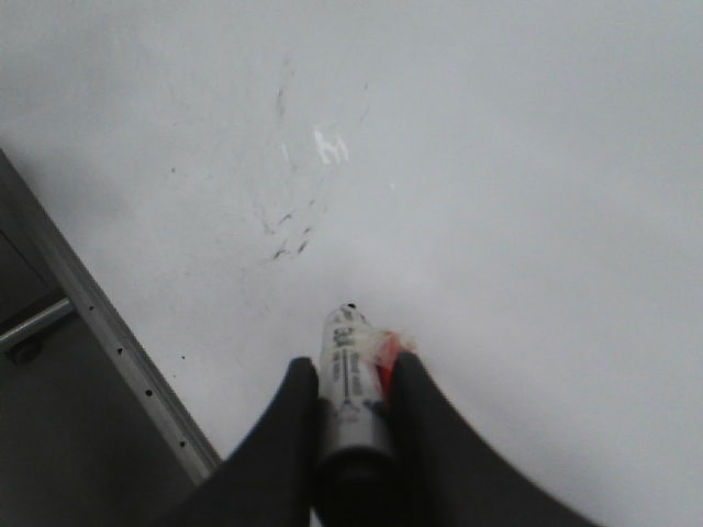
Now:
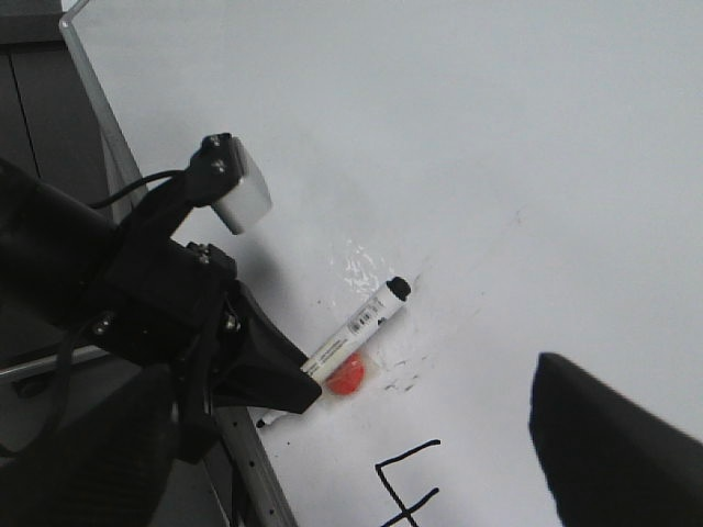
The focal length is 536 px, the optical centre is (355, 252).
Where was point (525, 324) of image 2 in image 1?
[430, 109]
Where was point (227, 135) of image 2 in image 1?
moved
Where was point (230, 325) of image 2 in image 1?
moved
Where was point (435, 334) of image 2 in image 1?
[319, 164]
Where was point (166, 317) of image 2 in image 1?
moved
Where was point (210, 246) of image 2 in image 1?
moved
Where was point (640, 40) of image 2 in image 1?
out of view
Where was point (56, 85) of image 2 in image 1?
out of view
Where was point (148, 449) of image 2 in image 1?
on the gripper
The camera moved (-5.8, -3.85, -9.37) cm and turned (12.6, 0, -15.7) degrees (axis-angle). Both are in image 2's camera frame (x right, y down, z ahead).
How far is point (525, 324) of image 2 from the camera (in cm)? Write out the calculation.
Match in image 1: (430, 109)
Lens distortion: small
Corrected for the turn = (430, 109) rotated by (-12.6, 0, 15.7) degrees = (447, 253)
Shift in x = 447 − 525 = -78 px
Pixels from centre = 447 − 355 = 92 px
Depth = (focal length × move right − pixels from centre × move ahead) / shift = (536 × (-5.8) − 92 × (-9.37)) / (-78) = (-3108.8 − (-862.04)) / (-78) = -2246.76 / (-78) = 28.8 cm
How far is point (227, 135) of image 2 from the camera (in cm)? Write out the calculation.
Match in image 1: it moved, so can't triangulate
Estimated depth ≈ 26.3 cm
